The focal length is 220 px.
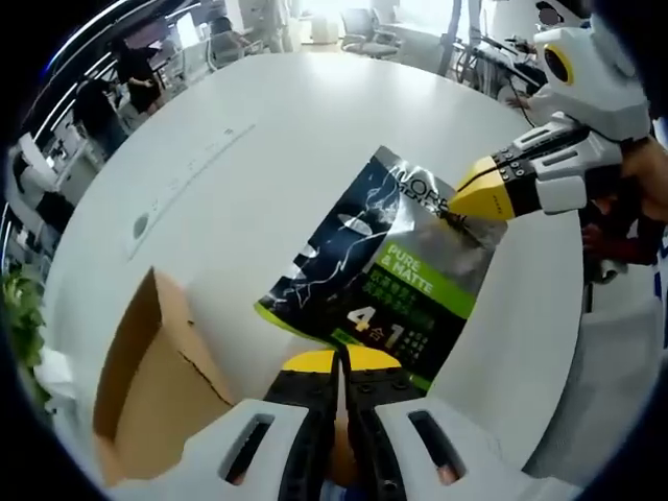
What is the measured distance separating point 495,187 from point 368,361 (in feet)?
0.38

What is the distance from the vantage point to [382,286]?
0.13m

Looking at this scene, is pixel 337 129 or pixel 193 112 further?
pixel 193 112

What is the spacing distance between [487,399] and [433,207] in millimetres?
178

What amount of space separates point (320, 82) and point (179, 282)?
17.55 inches

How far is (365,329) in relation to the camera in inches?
4.88

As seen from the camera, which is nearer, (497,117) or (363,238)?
(363,238)

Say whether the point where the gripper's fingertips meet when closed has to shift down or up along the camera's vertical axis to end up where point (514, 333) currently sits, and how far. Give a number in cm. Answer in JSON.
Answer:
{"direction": "down", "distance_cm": 3.2}

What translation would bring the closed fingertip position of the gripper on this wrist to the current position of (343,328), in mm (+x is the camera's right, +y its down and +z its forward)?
(4, -4, 0)

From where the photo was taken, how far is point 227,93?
1.303ft

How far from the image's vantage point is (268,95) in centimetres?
35.6

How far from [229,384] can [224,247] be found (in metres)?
0.14

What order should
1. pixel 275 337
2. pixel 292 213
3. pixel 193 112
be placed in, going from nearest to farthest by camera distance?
1. pixel 275 337
2. pixel 292 213
3. pixel 193 112

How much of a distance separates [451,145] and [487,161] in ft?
0.56

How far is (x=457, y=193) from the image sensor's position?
134 mm

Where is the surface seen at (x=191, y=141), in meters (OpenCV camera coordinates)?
(-0.282, -0.202, 0.307)

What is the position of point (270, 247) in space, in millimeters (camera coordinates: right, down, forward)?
(-68, -1, 204)

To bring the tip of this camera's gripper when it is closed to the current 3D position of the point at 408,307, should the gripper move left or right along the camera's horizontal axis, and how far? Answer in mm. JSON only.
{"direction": "right", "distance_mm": 43}

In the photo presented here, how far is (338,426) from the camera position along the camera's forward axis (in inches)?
5.26

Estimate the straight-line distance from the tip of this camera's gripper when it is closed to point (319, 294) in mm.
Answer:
26

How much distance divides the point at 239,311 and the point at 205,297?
0.143ft

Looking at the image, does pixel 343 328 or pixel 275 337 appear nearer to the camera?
pixel 343 328

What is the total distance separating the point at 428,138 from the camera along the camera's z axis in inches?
10.63

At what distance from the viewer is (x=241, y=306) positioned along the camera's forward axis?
0.589 ft

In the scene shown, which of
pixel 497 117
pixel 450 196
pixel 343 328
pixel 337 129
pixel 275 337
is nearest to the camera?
pixel 343 328

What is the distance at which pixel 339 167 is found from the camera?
245mm

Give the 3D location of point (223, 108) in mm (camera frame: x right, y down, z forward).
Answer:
(-255, -304, 354)
